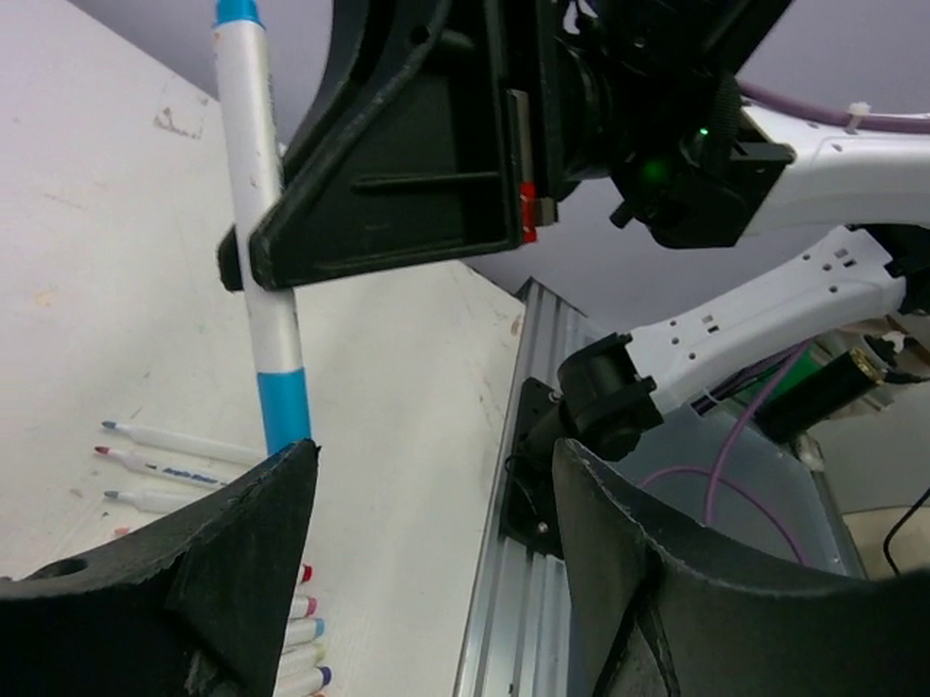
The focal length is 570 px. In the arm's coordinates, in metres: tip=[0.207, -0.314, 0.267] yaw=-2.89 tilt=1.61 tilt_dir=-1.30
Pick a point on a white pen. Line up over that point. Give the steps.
White pen: pixel (131, 461)
Going straight down, the gripper lands at: (216, 687)
Error right in the image ≈ -0.087 m
Error up in the image ≈ 0.114 m
Image right, in the arm's axes = (cos(yaw), sin(yaw)) = (cos(-2.89), sin(-2.89)) = (-0.969, -0.249)
Image up, in the arm's axes = (-sin(yaw), cos(yaw)) = (0.249, -0.969)
Move = error right · image right + error up · image up = -0.087 · (-0.969, -0.249) + 0.114 · (0.249, -0.969) = (0.113, -0.089) m
Target = tip + move = (0.207, -0.314) + (0.113, -0.089) = (0.320, -0.403) m
Length of the move = √(0.113² + (-0.089)²) = 0.144 m
Lined up to begin with (within 0.02 m)? 0.144 ≥ 0.02, so no
